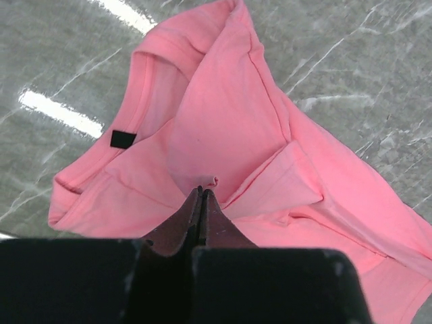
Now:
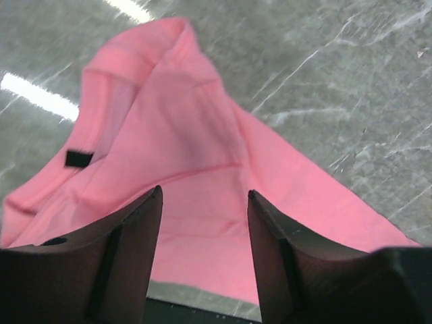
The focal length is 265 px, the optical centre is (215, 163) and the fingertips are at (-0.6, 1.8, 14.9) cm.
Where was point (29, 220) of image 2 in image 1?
[75, 198]
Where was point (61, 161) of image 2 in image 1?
[106, 141]
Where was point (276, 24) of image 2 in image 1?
[305, 13]
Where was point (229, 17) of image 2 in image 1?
[263, 6]
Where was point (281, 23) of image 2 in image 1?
[310, 12]
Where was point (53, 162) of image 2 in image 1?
[100, 142]
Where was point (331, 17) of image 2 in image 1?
[356, 7]
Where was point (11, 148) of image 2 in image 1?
[63, 129]
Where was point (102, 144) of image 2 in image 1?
[145, 125]
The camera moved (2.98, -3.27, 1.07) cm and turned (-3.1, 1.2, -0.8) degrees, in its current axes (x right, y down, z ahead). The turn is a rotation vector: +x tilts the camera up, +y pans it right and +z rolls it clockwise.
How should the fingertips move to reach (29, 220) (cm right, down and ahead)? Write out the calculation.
Same point in image 1: (75, 198)
Lens distortion: small
With the camera's turn undone = (75, 198) rotated by (3.1, -1.2, 0.8) degrees = (68, 182)
Shift in x = 68 − 29 = 39 px
Pixels from centre = 68 − 215 = -147 px
Depth = (focal length × move right − pixels from centre × move ahead) ÷ shift = (265 × 2.98 − (-147) × 1.07) ÷ 39 = (789.7 − (-157.29)) ÷ 39 = 946.99 ÷ 39 = 24.3 cm
Right of the camera ≈ -17.3 cm
Down from the camera ≈ 5.3 cm
Offset = (right, down, depth) − fingertips = (-17.3, 5.3, 24.3) − (-0.6, 1.8, 14.9) = (-16.7, 3.5, 9.4) cm
Would closing now pinch that exact spot? no
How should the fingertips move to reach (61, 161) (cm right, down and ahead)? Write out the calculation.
Same point in image 1: (106, 141)
Lens distortion: small
With the camera's turn undone = (106, 141) rotated by (3.1, -1.2, 0.8) degrees = (99, 125)
Shift in x = 99 − 61 = 38 px
Pixels from centre = 99 − 215 = -116 px
Depth = (focal length × move right − pixels from centre × move ahead) ÷ shift = (265 × 2.98 − (-116) × 1.07) ÷ 38 = (789.7 − (-124.12)) ÷ 38 = 913.82 ÷ 38 = 24.0 cm
Right of the camera ≈ -14.1 cm
Down from the camera ≈ -0.2 cm
Offset = (right, down, depth) − fingertips = (-14.1, -0.2, 24.0) − (-0.6, 1.8, 14.9) = (-13.5, -2.0, 9.1) cm
Would closing now pinch that exact spot? no
